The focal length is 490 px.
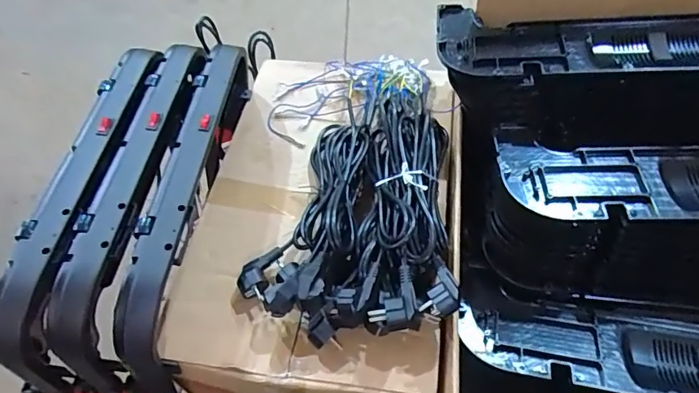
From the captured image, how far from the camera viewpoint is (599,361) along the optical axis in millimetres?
580

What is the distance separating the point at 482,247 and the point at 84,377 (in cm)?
54.6

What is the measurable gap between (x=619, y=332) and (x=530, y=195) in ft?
0.663

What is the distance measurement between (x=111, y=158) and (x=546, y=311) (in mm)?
588

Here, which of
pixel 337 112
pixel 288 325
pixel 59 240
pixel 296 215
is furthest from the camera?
pixel 337 112

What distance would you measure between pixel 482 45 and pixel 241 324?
50.7 centimetres

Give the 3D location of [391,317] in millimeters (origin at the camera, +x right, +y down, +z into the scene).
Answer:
(44, 128, 517)

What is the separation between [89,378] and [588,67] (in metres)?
0.738

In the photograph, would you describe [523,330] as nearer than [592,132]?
Yes

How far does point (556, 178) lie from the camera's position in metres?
0.637

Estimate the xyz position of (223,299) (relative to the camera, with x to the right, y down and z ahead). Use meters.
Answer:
(-0.161, 0.131, 0.625)

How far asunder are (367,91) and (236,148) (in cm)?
23.9

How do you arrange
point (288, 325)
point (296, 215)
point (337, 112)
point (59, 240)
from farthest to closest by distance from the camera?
point (337, 112) → point (296, 215) → point (288, 325) → point (59, 240)

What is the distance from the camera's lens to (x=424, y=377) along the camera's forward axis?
0.544m

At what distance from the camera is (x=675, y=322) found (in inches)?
24.64

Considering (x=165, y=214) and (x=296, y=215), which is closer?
(x=165, y=214)

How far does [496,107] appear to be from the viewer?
26.82 inches

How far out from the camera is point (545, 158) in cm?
65.3

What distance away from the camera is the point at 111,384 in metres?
0.602

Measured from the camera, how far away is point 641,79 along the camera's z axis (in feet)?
2.087

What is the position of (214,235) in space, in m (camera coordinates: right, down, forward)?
(-0.187, 0.055, 0.680)

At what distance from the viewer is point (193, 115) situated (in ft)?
2.069

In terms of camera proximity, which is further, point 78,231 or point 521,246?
point 521,246
